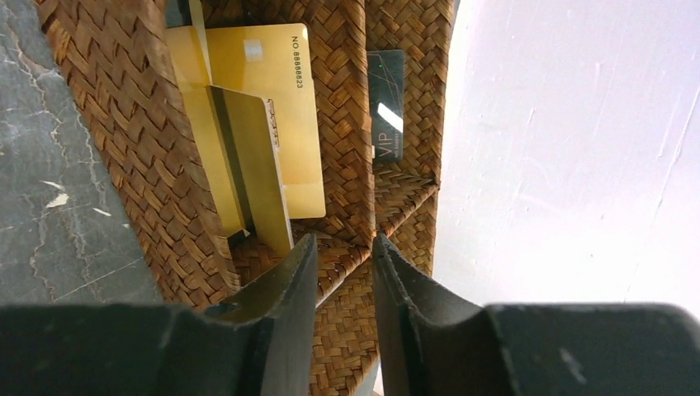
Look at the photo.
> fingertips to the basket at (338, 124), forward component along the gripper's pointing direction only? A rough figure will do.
approximately 3 in
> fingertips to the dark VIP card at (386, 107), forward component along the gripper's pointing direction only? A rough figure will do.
approximately 5 in
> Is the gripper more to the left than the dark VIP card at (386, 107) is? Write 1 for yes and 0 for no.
1
